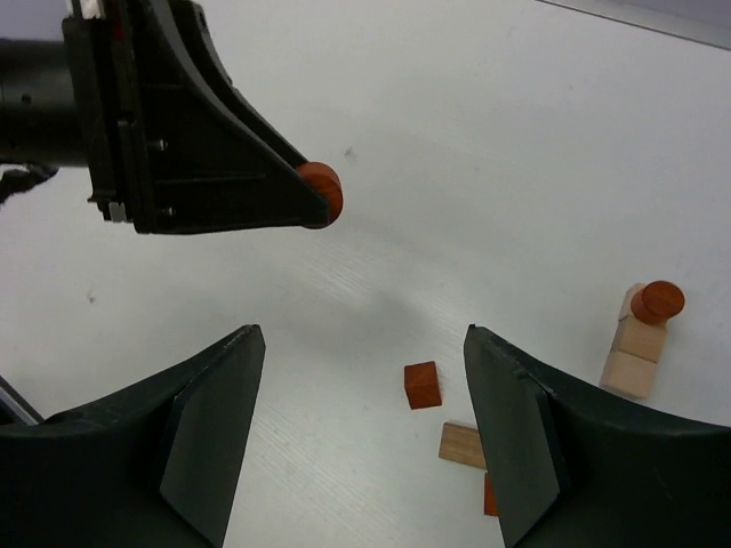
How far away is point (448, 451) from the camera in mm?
385

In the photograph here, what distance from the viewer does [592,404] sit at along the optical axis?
0.08 metres

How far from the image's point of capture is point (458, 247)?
1.465 ft

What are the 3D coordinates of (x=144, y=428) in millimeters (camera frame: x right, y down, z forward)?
(-35, 25, 72)

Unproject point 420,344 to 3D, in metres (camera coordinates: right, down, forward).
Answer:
(0.057, 0.069, 0.429)

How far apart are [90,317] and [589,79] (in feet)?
2.03

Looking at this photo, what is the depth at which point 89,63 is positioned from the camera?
0.561 ft

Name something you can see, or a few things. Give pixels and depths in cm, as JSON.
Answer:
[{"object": "wood block tower", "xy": [639, 344], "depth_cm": 35.7}, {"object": "red cube", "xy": [422, 386], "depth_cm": 40.1}, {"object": "tan flat block", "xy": [464, 445], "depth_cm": 38.3}]

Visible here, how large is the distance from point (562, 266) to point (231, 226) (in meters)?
0.32

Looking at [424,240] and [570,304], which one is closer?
[570,304]

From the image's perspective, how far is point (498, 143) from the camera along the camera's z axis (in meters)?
0.47

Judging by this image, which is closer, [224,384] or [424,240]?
[224,384]

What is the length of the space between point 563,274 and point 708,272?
0.386 ft

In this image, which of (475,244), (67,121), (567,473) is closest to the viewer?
(567,473)

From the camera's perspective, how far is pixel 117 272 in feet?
1.77

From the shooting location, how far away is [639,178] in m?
0.42

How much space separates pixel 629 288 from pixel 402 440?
24.4cm

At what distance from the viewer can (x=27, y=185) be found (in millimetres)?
229
